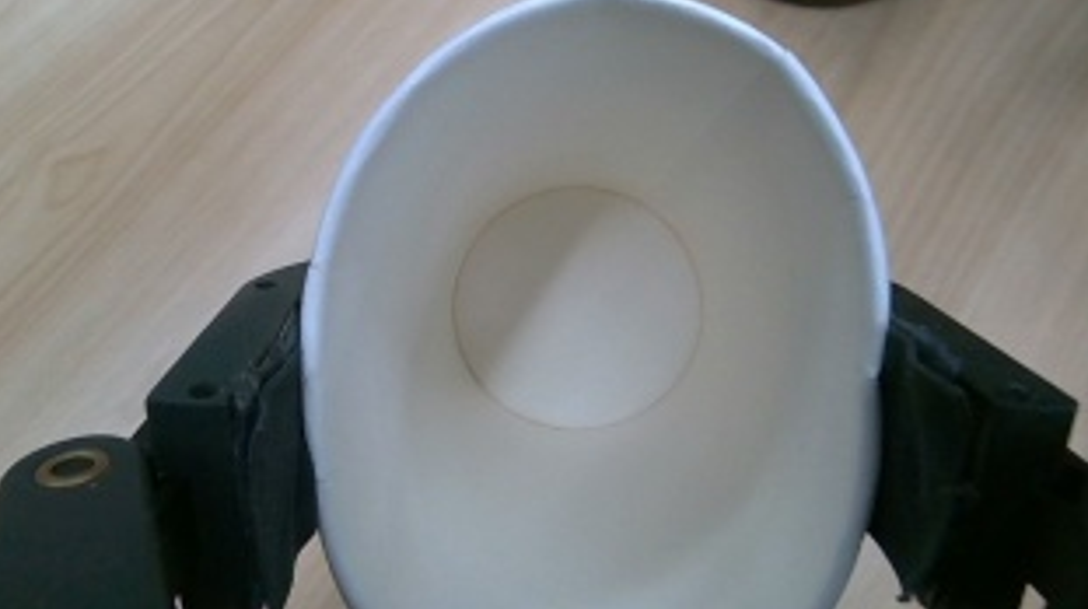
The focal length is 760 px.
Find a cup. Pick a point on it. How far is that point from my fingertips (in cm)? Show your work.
Where the fingertips would meet: at (554, 354), depth: about 11.4 cm
Cup: at (589, 358), depth: about 15.8 cm
Forward = object depth - fingertip depth = 15.8 - 11.4 = 4.4 cm
Right of the fingertips: about 1.1 cm
Down from the fingertips: about 0.4 cm
Total distance = sqrt(forward^2 + right^2 + down^2) = sqrt(4.4^2 + 1.1^2 + 0.4^2) = 4.6 cm
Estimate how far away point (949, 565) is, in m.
0.07
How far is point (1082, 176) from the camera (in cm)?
25.2
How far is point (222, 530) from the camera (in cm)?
7.1
